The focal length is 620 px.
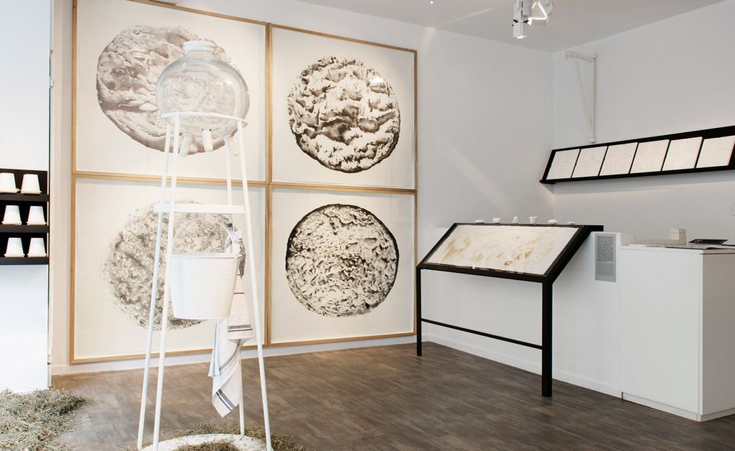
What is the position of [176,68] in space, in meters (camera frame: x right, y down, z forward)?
(-0.85, -0.70, 2.82)

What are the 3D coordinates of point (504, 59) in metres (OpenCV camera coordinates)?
(1.52, -1.84, 6.90)

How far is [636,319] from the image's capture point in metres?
4.04

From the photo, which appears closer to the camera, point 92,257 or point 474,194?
point 92,257

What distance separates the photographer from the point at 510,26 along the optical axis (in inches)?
251

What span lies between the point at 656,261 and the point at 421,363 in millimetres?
2186

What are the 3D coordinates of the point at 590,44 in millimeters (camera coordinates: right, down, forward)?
(2432, -1969, 6758)

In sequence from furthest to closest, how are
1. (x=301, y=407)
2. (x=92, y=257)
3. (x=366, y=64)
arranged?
(x=366, y=64)
(x=92, y=257)
(x=301, y=407)

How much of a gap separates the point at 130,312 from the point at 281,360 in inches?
51.2

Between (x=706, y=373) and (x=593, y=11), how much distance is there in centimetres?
360

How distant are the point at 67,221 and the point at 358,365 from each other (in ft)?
8.36

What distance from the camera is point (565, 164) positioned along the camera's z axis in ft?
22.7

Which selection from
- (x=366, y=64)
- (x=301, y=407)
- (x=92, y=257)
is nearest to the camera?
(x=301, y=407)

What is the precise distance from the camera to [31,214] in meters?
4.08

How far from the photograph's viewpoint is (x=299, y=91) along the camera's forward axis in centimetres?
572

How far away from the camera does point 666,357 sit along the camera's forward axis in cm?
382

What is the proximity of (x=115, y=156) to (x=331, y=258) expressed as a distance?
6.64ft

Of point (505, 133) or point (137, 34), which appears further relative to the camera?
point (505, 133)

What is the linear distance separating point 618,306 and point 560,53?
3.92 metres

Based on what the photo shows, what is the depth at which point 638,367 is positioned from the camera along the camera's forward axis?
13.2 ft

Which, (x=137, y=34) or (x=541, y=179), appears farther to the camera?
(x=541, y=179)

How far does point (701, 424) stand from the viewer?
11.8 feet

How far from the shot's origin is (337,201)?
231 inches
